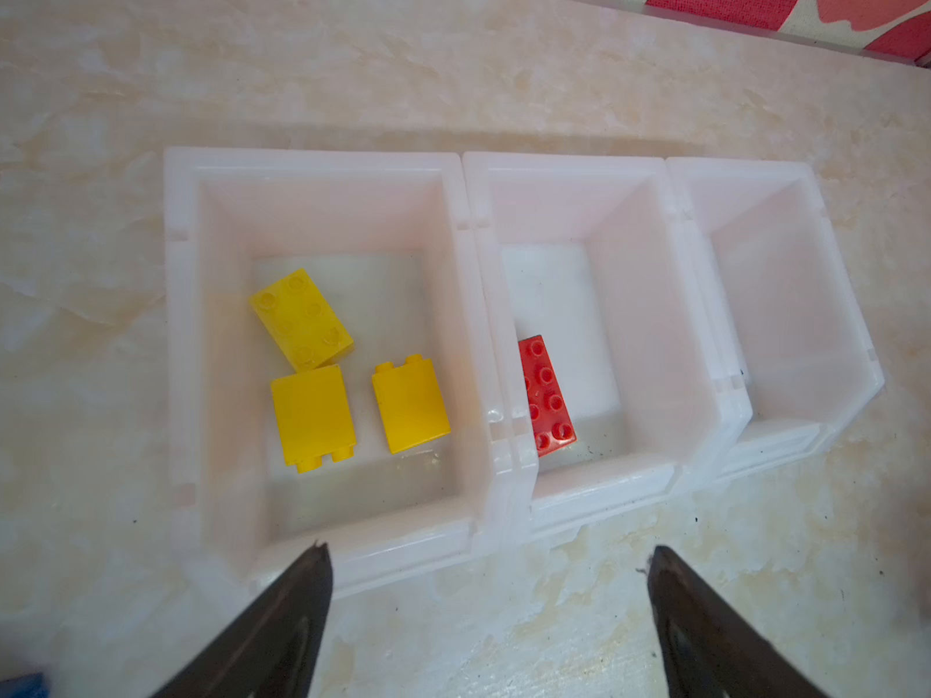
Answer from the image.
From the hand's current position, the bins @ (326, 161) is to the left.
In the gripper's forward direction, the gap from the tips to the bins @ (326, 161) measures 0.124 m.
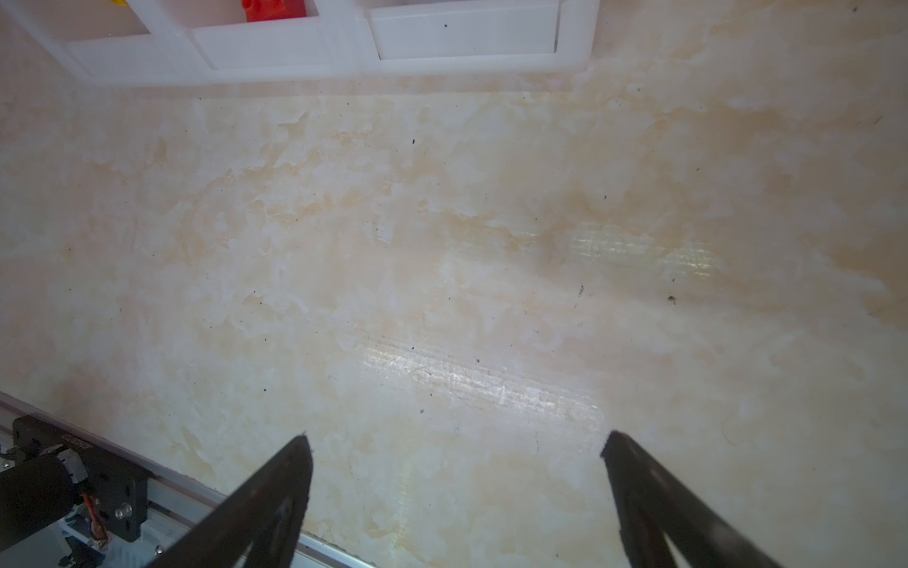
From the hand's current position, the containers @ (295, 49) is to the left.
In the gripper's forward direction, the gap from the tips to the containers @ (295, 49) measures 0.152 m.
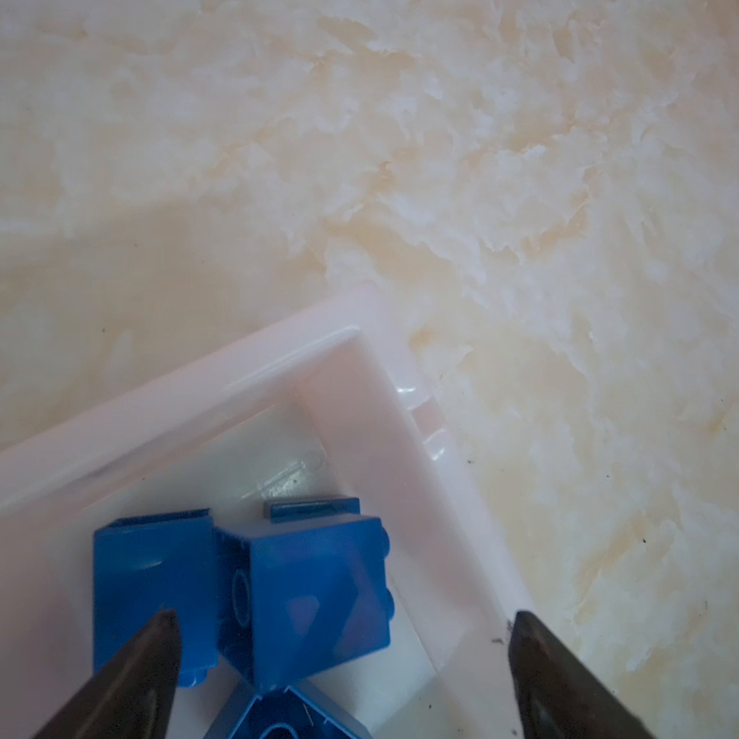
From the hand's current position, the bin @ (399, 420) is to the right.
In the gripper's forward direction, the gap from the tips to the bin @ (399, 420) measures 0.030 m.
